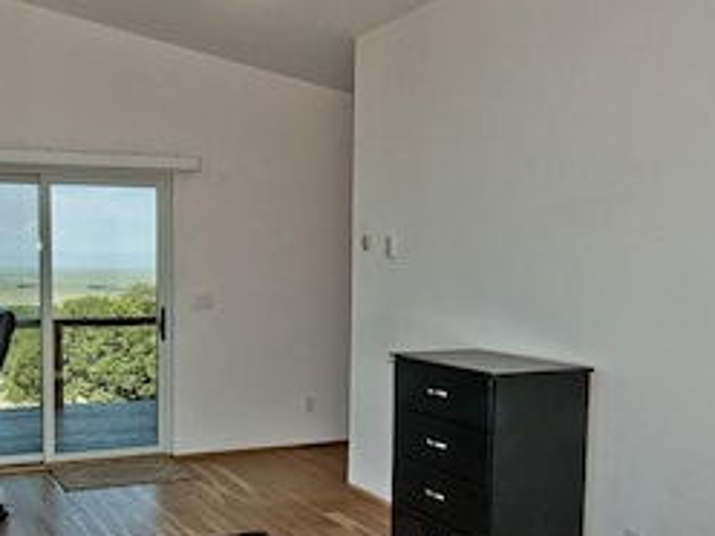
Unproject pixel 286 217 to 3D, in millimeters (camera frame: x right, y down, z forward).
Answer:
(-556, -364, 6011)

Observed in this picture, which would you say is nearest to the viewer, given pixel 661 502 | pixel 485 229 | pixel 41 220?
pixel 661 502

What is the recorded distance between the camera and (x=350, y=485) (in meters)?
5.03

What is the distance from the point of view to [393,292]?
4699 mm

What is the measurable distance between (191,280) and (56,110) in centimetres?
146

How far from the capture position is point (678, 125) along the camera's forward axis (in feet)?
10.7

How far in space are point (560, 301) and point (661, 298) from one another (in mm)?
488

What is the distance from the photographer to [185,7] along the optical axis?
15.6ft

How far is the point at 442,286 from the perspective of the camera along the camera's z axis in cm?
435

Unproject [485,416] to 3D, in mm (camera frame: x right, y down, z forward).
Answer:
(474, 591, 3344)

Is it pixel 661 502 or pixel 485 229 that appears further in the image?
pixel 485 229

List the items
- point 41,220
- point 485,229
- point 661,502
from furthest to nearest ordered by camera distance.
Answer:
point 41,220 > point 485,229 > point 661,502

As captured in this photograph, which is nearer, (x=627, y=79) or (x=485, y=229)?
(x=627, y=79)

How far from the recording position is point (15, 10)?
5.00 meters

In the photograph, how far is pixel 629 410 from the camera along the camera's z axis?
11.2 feet

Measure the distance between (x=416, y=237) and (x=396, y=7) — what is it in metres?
1.21

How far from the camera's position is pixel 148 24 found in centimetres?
516

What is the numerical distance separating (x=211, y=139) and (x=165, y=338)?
1.43 meters

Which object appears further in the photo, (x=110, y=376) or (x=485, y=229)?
(x=110, y=376)

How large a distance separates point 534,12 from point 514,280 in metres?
1.18

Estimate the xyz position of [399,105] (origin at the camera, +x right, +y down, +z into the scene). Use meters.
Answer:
(0.19, -0.88, 4.65)

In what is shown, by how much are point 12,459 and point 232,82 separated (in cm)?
300

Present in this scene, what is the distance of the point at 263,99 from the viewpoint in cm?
586
